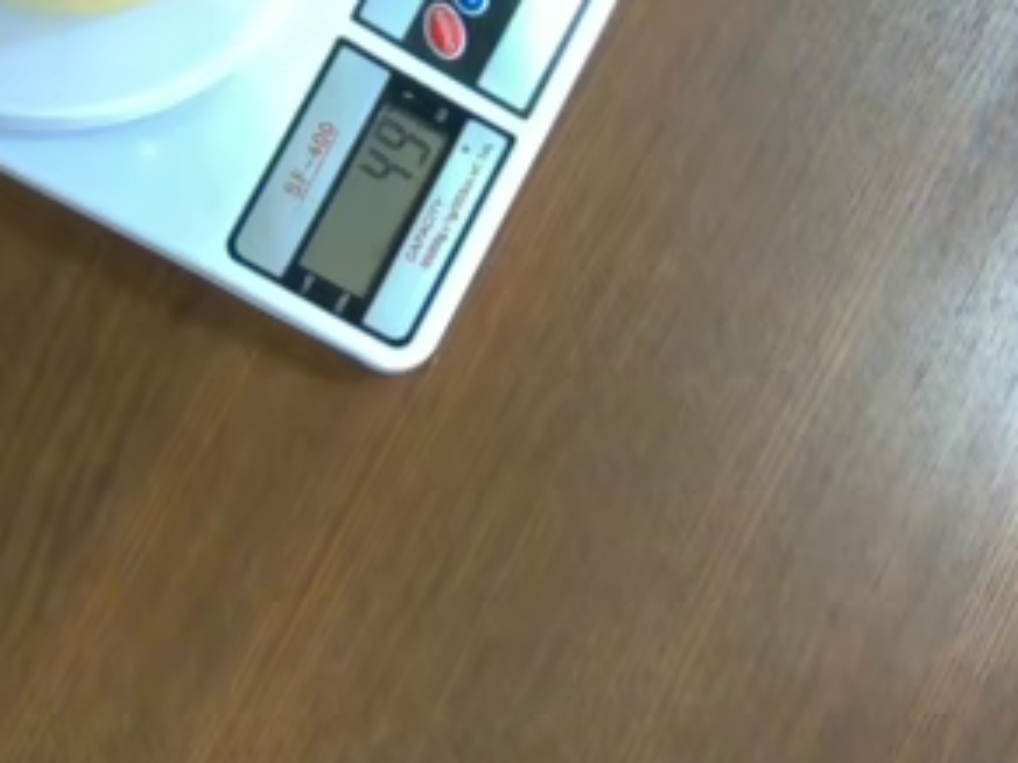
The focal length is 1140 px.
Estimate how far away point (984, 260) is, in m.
0.328
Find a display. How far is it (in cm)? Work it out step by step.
Pixel: (400, 148)
Opposite edges: (332, 280), (418, 116)
Apparent size = sqrt((418 - 332)^2 + (280 - 116)^2) = 185 px
Actual size: about 5.1 cm
Distance = focal length * actual size / apparent size = 1140 * 5.1 / 185 = 31.4 cm
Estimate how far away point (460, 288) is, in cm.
30.9
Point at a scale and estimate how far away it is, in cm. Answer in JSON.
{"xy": [292, 120], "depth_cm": 30.5}
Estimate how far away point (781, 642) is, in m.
0.316
